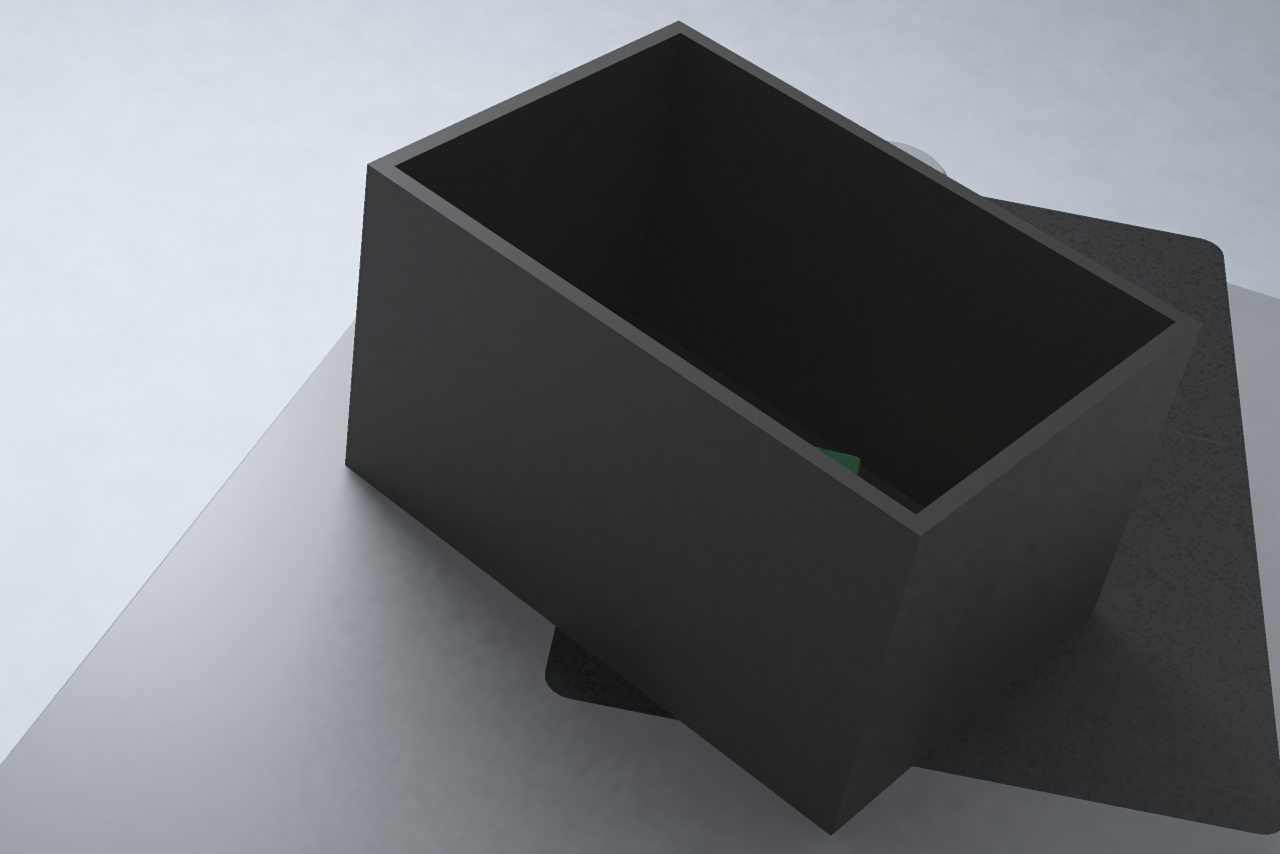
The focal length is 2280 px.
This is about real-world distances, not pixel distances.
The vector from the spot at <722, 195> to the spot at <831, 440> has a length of seventeen centimetres.
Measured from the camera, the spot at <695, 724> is one hundred twenty-five centimetres away.
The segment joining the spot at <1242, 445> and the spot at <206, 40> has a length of one hundred seventy-three centimetres.
